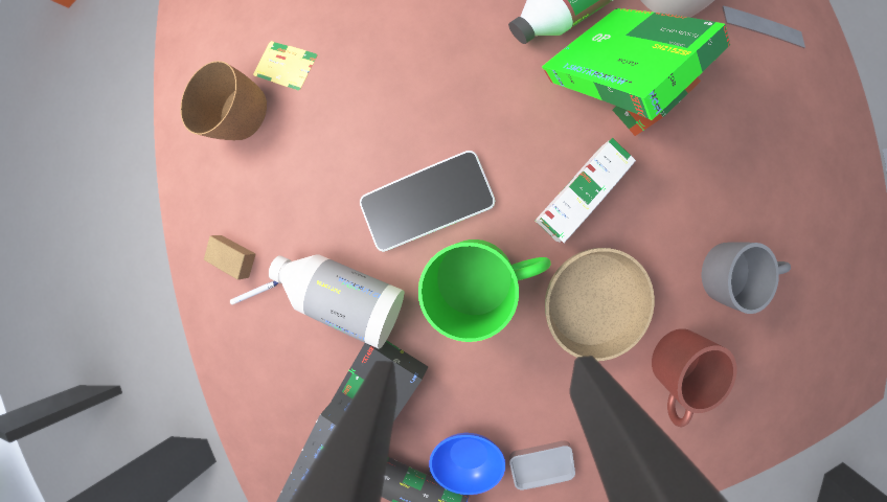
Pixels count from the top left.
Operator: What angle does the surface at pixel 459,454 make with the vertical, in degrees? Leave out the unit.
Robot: 90
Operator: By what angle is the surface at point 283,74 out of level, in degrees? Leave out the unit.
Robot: 0
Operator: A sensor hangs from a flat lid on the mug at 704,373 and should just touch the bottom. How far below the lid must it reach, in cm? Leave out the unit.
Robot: 7.9
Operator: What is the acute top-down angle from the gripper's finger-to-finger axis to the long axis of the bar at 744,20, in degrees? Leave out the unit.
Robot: 2
